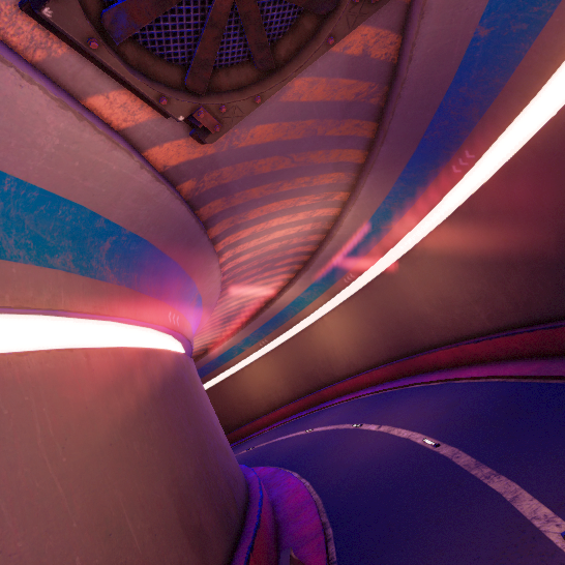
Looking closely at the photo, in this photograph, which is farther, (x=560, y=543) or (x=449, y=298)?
(x=449, y=298)

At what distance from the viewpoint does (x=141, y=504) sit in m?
7.14

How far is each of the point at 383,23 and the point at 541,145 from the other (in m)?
6.42

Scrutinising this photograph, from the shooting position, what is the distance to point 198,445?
420 inches

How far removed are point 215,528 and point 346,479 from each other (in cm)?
647

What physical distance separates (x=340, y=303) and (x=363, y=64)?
70.7ft

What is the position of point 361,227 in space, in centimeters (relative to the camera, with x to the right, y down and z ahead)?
(511, -355, 2081)

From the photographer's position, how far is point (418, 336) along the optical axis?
23.0 metres

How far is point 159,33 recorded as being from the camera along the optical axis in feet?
20.7

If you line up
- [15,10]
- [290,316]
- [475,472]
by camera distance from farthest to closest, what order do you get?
[290,316] → [475,472] → [15,10]

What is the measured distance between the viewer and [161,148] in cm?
907

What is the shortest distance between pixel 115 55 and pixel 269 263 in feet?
60.1

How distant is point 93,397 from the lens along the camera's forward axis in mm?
7485

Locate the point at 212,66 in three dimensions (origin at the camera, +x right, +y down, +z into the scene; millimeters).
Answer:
(-1409, -4433, 6843)

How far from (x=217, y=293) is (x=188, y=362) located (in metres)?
6.32

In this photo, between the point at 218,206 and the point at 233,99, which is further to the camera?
the point at 218,206

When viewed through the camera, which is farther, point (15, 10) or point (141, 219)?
point (141, 219)

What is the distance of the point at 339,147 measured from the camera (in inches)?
541

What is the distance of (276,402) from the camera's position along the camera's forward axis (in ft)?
130

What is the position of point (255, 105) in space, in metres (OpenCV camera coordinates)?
(-0.64, -4.32, 8.05)

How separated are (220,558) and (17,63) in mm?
11219

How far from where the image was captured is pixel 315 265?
26.0 m

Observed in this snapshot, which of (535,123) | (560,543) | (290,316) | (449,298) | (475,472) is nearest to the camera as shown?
(560,543)
